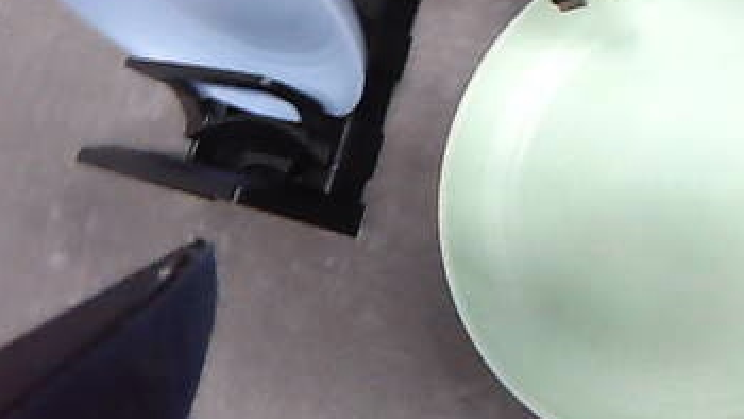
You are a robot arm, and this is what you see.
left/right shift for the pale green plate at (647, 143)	0.058 m to the right
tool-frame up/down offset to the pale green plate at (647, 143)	0.093 m down
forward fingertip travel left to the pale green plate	0.243 m
